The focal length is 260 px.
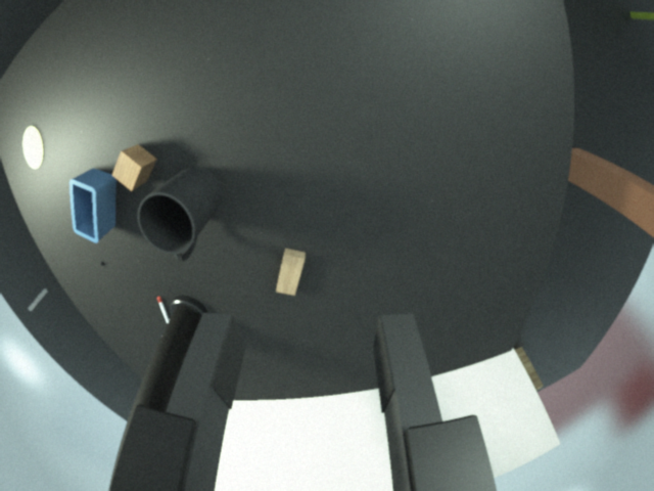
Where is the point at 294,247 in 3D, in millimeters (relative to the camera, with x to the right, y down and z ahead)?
(-54, 3, 441)

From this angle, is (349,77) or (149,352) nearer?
(349,77)

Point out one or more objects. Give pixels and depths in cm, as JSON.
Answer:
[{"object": "bin", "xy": [101, 204], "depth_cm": 33.0}, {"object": "block", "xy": [290, 271], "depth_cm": 44.5}, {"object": "mug", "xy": [173, 218], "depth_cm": 36.0}, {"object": "pencil", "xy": [162, 308], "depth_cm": 50.6}]

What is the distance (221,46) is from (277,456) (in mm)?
930

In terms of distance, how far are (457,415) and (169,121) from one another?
94.4 cm

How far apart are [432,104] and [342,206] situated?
0.209m

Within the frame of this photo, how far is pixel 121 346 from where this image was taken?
2.004ft

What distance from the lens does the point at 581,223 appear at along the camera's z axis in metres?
1.310

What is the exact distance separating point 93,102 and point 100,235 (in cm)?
23.9

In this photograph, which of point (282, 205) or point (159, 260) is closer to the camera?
point (282, 205)

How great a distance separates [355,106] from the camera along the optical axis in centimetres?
32.6

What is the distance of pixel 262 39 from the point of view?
26.8 cm

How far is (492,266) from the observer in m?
0.485

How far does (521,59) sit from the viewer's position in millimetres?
268

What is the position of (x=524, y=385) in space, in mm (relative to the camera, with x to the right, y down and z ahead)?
(613, 433, 573)

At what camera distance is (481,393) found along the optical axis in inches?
24.00

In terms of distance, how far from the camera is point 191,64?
0.906ft

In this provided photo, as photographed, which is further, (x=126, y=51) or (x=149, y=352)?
(x=149, y=352)
